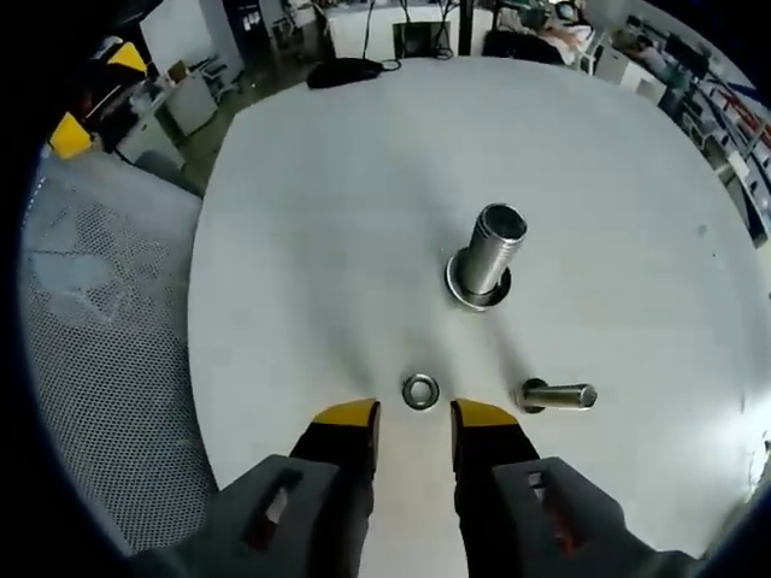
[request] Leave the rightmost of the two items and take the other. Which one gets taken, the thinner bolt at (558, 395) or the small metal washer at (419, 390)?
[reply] the small metal washer
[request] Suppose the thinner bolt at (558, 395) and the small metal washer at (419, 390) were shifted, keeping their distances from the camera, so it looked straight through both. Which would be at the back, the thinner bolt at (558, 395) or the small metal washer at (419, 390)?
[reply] the small metal washer
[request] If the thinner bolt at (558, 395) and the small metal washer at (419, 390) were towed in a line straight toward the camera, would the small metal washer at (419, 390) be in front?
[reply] no
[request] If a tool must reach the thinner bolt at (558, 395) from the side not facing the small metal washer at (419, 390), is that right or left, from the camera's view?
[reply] right
